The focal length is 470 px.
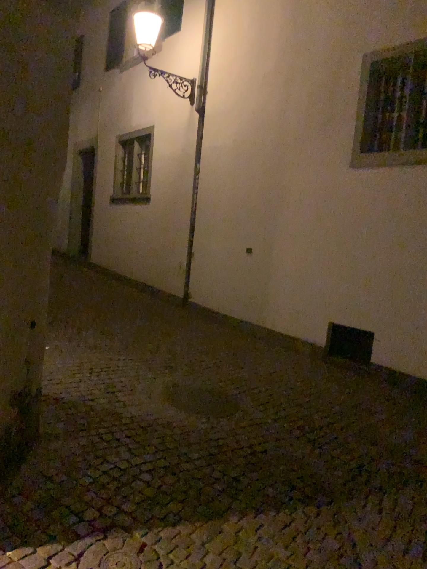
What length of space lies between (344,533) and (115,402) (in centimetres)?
213

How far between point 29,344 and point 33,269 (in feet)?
1.58

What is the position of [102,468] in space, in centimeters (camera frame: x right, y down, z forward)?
(-70, 121, 300)

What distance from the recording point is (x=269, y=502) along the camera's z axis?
2.89m

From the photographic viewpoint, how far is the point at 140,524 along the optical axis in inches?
99.4

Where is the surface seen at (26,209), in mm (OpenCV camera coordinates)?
(-1098, -410, 2797)

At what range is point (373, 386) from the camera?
16.2 ft

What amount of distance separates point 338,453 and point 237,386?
55.4 inches

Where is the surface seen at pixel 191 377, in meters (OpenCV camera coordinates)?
(-0.22, 1.03, 4.91)

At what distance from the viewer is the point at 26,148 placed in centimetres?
273

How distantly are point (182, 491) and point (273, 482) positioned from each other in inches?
25.1

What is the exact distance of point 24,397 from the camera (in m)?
3.03

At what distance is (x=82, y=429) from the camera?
11.5ft

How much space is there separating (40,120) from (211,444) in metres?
2.50

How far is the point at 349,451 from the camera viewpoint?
12.0 feet

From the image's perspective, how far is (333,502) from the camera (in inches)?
117

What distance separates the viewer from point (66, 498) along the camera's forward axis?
2.66 meters
